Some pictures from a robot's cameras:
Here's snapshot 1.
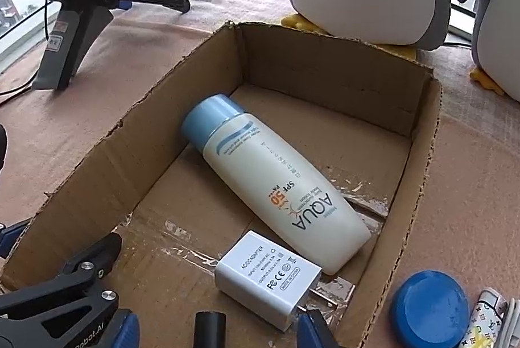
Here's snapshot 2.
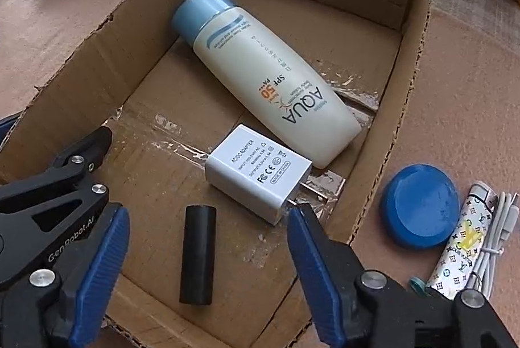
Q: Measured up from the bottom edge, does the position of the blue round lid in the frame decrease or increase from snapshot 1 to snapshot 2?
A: increase
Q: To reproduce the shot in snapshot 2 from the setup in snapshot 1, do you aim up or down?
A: down
